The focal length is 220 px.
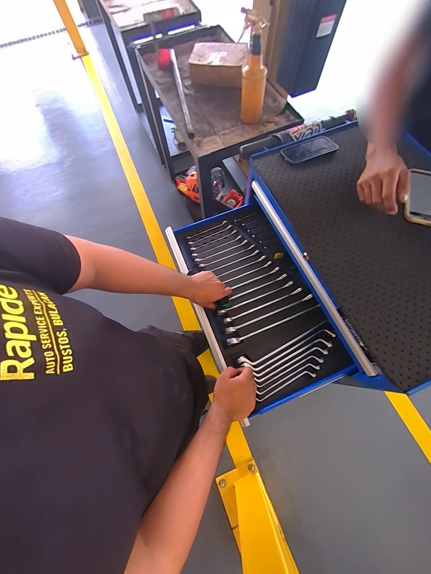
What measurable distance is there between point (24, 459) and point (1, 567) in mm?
51

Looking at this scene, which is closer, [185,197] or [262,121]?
[262,121]

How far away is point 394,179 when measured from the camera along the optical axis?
0.463 metres

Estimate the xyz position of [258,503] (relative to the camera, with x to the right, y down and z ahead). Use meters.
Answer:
(0.197, 0.991, 0.989)

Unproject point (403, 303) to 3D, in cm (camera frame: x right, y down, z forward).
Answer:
(41.0, 3.6, 47.2)

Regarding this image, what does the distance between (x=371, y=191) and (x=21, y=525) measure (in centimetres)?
71.2

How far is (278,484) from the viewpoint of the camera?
123.2 cm

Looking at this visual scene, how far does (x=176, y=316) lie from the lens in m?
1.456

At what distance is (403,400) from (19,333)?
1833mm

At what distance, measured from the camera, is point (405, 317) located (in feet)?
1.513

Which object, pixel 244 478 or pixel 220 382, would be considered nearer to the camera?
pixel 220 382

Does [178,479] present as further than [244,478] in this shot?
No

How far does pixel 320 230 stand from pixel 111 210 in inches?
72.79

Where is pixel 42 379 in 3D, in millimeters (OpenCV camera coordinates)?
(-140, 75, 175)

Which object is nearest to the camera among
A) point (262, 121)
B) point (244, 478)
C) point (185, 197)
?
point (262, 121)

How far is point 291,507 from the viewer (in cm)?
116.9

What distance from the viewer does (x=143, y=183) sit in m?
1.966

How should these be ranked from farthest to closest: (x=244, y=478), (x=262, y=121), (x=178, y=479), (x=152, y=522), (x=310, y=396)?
(x=310, y=396)
(x=244, y=478)
(x=262, y=121)
(x=178, y=479)
(x=152, y=522)

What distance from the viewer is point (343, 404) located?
1.504m

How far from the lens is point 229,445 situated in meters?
1.250

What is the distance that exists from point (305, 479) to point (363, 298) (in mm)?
1335

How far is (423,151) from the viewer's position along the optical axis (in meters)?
0.577

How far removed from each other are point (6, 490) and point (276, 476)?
1.560m
